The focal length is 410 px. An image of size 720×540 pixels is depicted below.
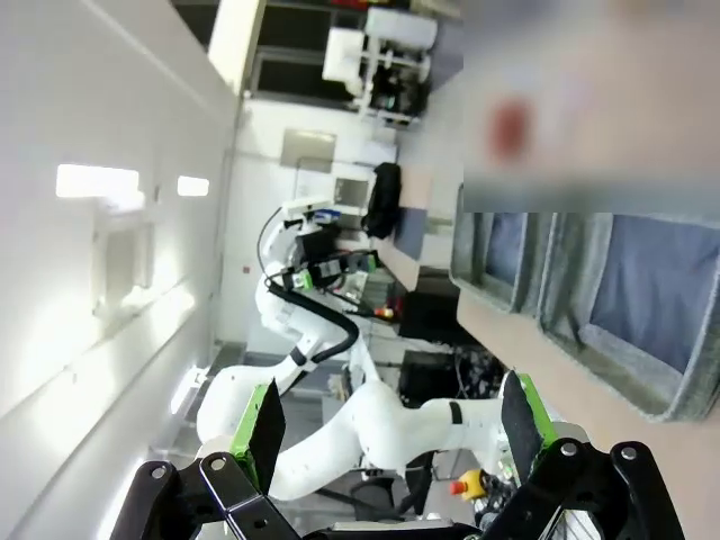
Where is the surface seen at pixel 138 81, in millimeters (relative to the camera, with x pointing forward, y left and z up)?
(2418, 1559, 1434)

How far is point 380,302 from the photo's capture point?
7.438 feet

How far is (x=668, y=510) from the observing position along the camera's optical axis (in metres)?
0.065

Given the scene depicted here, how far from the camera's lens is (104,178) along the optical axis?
2.235m

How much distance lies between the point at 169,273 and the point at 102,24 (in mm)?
2341

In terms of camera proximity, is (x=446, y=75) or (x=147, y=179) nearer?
(x=147, y=179)

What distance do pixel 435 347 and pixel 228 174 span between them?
3.545 metres

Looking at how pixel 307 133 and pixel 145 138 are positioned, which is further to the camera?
pixel 307 133

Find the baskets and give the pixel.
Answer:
(564, 282)

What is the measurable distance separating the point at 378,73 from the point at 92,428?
15.097ft

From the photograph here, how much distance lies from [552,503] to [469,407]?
2.690ft

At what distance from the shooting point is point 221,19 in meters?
4.195

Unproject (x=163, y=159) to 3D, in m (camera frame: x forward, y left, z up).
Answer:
(3.128, 1.637, 1.042)

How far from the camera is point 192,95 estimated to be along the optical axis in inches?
136.09

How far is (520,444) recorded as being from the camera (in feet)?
0.380

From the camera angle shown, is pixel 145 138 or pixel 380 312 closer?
pixel 380 312

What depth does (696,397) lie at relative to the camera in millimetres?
268

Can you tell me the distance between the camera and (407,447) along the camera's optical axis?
75.4 centimetres
